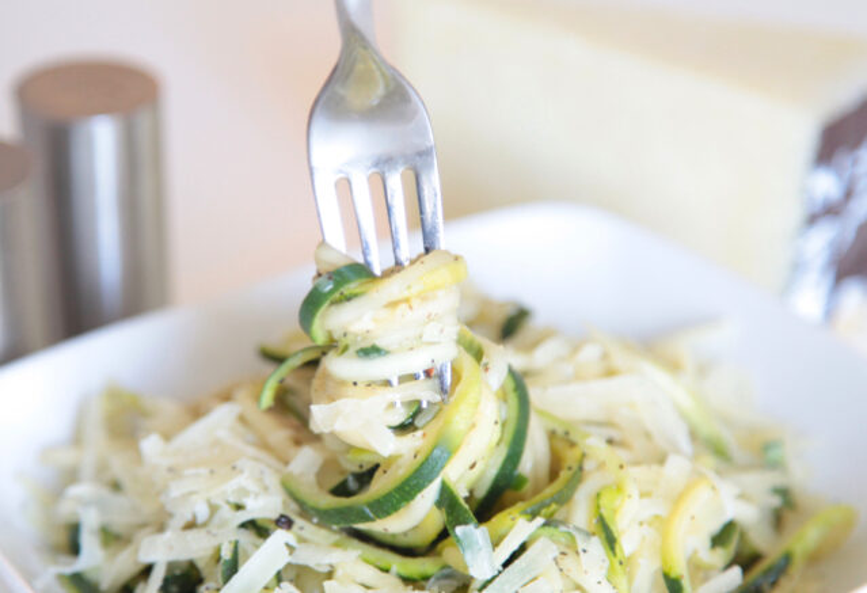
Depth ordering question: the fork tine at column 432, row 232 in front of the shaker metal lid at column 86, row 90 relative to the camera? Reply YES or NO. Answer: YES.
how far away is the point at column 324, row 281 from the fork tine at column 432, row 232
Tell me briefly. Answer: Roughly 25 mm in a straight line.
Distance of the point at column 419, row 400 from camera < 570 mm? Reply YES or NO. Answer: YES.
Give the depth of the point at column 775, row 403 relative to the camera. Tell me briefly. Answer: About 426 mm from the camera.
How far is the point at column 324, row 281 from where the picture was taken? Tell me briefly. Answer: 335 mm or so.
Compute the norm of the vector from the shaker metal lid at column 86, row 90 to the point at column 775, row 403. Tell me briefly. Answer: Somewhere around 198 mm.
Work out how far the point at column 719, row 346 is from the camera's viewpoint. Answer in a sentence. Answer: The depth is 435 mm.
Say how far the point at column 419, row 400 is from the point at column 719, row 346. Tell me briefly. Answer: approx 121 mm
